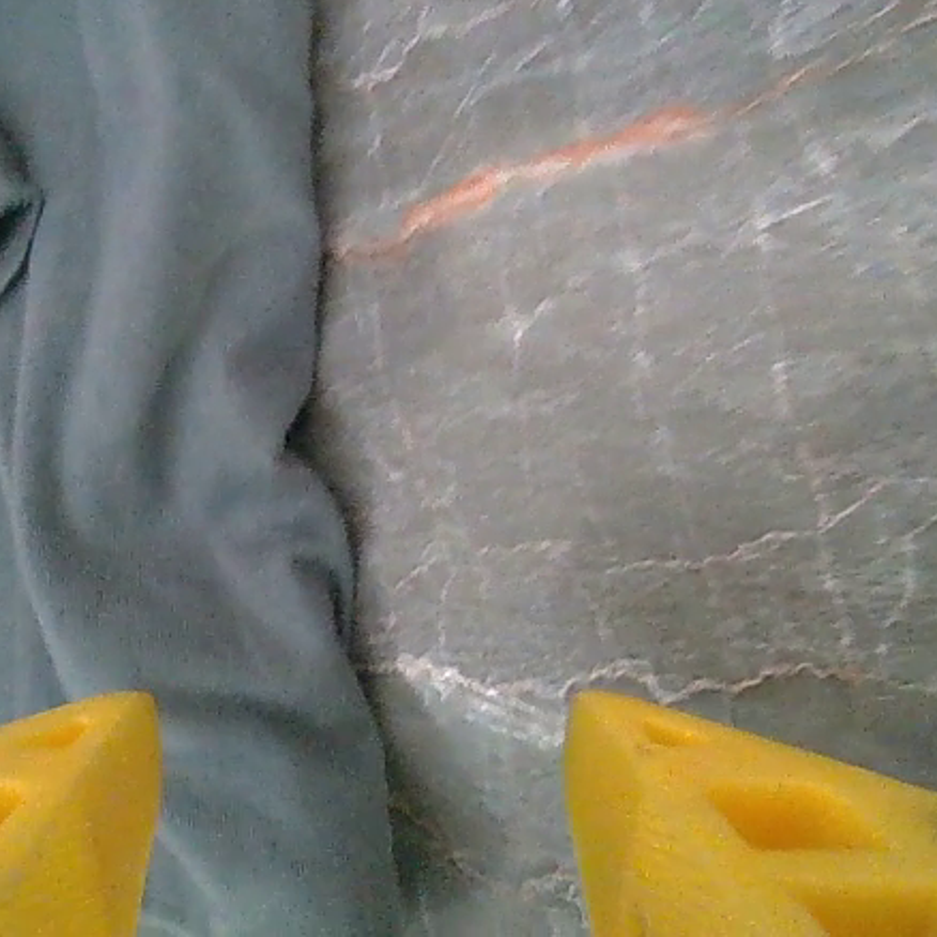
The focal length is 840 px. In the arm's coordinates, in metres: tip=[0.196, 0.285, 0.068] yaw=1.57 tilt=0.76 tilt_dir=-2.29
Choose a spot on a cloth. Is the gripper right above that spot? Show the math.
Cloth: at (54, 503)
Going straight down, the gripper lands at: (551, 638)
Error right in the image: about -0.086 m
Error up in the image: about 0.020 m
Image right, in the arm's axes = (cos(yaw), sin(yaw)) = (cos(1.57), sin(1.57)) = (0.001, 1.000)
Image up, in the arm's axes = (-sin(yaw), cos(yaw)) = (-1.000, 0.001)
Move = error right * image right + error up * image up = -0.086 * (0.001, 1.000) + 0.020 * (-1.000, 0.001) = (-0.020, -0.086) m
New position = tip + move = (0.196, 0.285) + (-0.020, -0.086) = (0.176, 0.199) m
Distance to move = sqrt((-0.020)^2 + (-0.086)^2) = 0.088 m
Lined up (within 0.02 m)? 0.088 >= 0.02, so no
